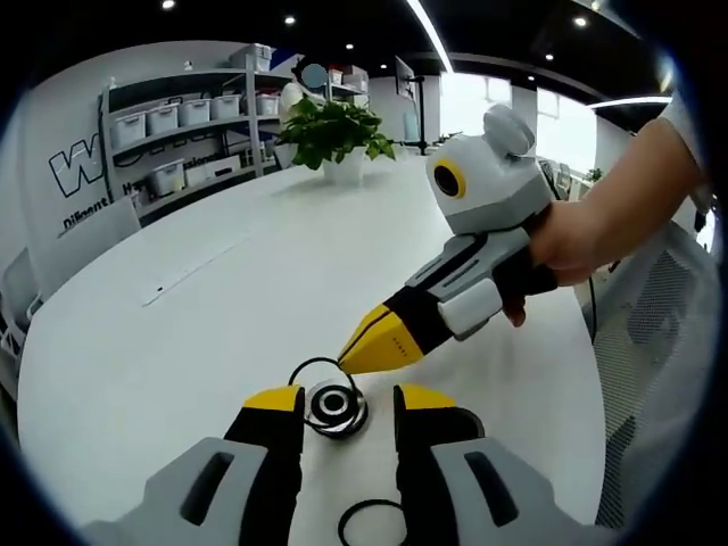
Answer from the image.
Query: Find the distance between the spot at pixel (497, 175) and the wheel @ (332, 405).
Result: 17.4 centimetres
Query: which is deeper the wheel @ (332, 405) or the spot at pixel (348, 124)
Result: the spot at pixel (348, 124)
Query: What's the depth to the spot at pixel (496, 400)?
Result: 15.1 centimetres
